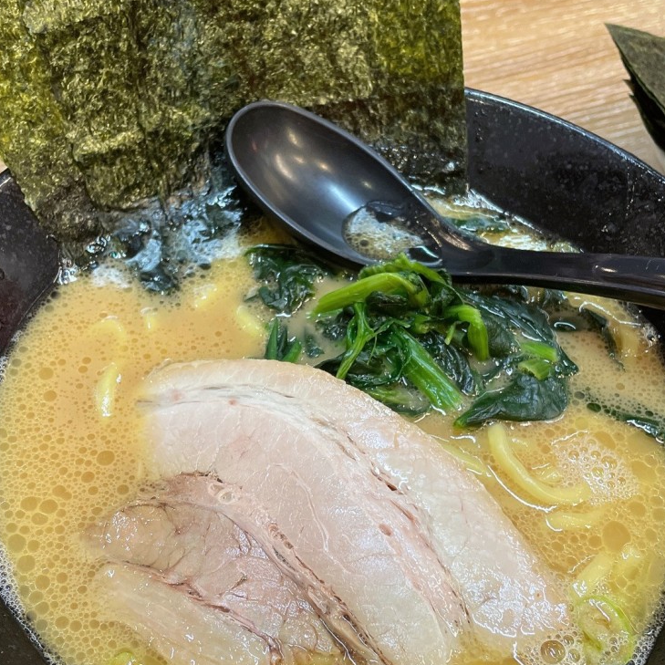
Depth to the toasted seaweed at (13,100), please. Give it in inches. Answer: Somewhere near 11.1 in.
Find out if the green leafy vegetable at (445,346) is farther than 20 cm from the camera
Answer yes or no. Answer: Yes.
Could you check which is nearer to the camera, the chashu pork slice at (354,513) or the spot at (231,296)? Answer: The chashu pork slice at (354,513) is nearer the lens.
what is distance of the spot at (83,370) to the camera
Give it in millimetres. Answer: Estimated at 294 mm.
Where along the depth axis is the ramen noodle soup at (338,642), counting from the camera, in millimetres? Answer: Around 249 mm.
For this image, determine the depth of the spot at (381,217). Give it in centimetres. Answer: The camera is 31.8 cm from the spot at (381,217).
